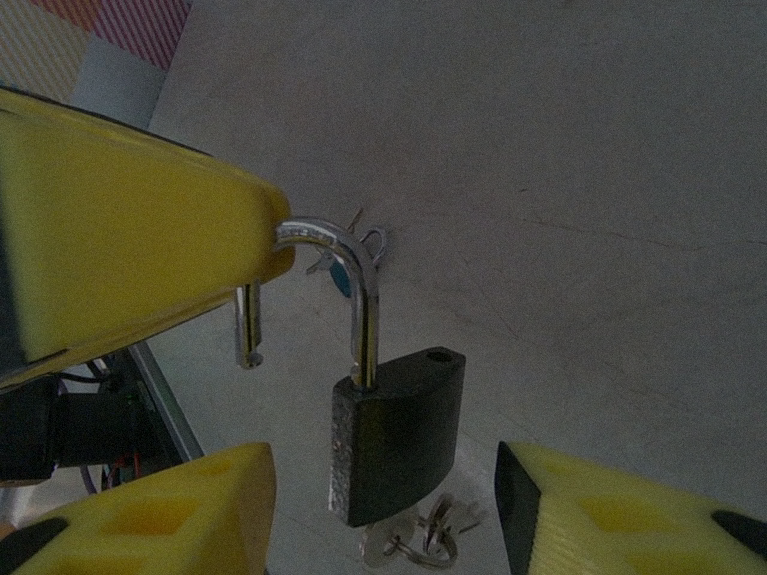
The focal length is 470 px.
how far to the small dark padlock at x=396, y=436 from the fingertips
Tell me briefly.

Roughly 0.3in.

